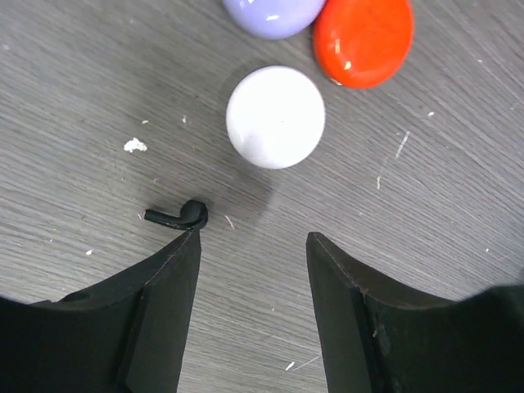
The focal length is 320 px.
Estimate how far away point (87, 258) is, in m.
0.17
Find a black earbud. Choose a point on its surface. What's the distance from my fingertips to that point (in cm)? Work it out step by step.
Where the fingertips would meet: at (252, 238), depth ≈ 14.9 cm
Black earbud: at (193, 212), depth ≈ 17.2 cm
Ahead = object depth - fingertip depth = 17.2 - 14.9 = 2.3 cm
Right of the fingertips ≈ -3.2 cm
Down from the fingertips ≈ -1.1 cm
Total distance = √(ahead² + right² + down²) = √(2.3² + (-3.2)² + (-1.1)²) = 4.1 cm
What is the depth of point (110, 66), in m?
0.14
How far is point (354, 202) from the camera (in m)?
0.20
